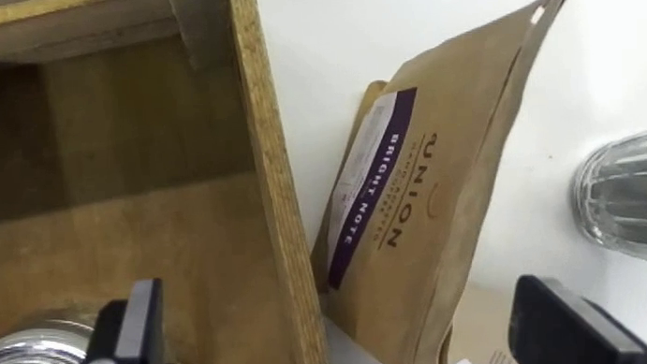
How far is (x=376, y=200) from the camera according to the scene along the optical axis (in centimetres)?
28.6

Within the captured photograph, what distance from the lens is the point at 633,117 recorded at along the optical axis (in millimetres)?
401

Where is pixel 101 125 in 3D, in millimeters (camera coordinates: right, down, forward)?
(-129, -33, 359)

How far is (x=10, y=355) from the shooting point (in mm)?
255

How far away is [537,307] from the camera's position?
159 mm

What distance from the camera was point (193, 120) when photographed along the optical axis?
0.366 metres

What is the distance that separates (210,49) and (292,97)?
0.069 metres

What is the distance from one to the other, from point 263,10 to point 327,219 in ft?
0.419

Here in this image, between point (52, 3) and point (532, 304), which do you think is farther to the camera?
point (52, 3)

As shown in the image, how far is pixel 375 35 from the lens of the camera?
15.16 inches

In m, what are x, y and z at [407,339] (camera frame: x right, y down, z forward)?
(0.026, 0.050, 0.209)

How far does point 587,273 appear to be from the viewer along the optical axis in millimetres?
395

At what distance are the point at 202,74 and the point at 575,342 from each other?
27.3cm

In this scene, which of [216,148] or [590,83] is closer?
[216,148]

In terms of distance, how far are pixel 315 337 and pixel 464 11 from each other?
23.5cm

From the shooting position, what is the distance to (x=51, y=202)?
1.160 feet

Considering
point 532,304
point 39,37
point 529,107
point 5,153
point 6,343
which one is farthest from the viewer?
point 529,107

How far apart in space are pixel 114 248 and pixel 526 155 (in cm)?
24.2

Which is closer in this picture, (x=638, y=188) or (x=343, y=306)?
(x=343, y=306)

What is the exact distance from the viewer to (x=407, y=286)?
0.745 feet

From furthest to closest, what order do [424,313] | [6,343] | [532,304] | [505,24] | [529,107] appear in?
[529,107] → [6,343] → [505,24] → [424,313] → [532,304]

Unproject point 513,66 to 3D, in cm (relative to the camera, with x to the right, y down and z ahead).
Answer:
(5.5, -3.4, 20.9)

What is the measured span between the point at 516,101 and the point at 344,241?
4.47 inches
